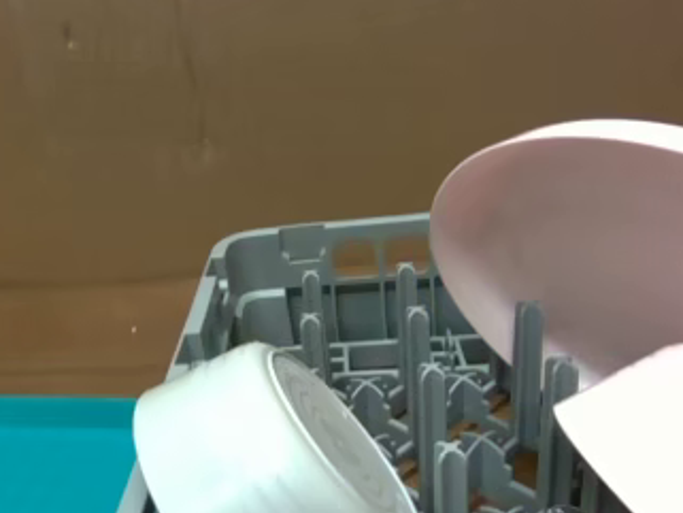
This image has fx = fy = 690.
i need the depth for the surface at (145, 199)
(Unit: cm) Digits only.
60.7
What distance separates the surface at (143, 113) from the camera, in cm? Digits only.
57.7
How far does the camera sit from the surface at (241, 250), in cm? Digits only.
43.3
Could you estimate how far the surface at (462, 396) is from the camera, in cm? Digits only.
38.7
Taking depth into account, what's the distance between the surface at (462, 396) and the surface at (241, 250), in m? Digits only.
0.156
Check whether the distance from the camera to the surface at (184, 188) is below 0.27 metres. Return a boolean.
False
